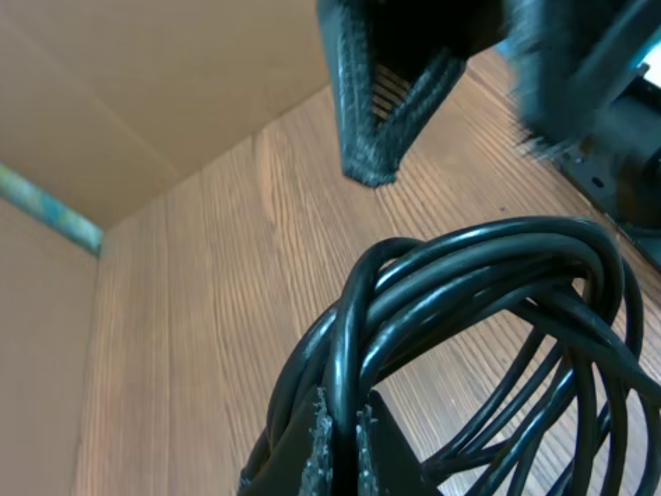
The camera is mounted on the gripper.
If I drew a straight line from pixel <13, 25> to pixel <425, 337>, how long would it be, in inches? 32.2 inches
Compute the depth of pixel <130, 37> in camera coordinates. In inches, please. 28.1 inches
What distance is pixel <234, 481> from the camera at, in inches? 20.0 inches
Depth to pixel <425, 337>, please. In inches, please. 3.9 inches
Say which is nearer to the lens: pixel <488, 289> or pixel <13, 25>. Pixel <488, 289>
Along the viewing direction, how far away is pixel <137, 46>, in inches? 28.6 inches
